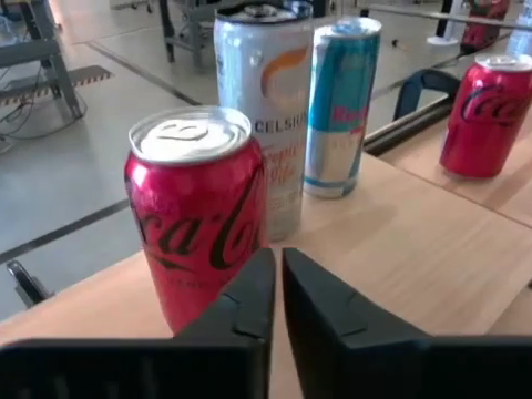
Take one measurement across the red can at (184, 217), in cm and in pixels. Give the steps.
Actual size ≈ 5.8 cm
Opposite edges: (139, 231), (265, 193)
Apparent size = √((265 − 139)² + (231 − 193)²) = 132 px
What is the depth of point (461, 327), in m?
0.210
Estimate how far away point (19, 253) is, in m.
1.610
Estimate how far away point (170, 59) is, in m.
3.750
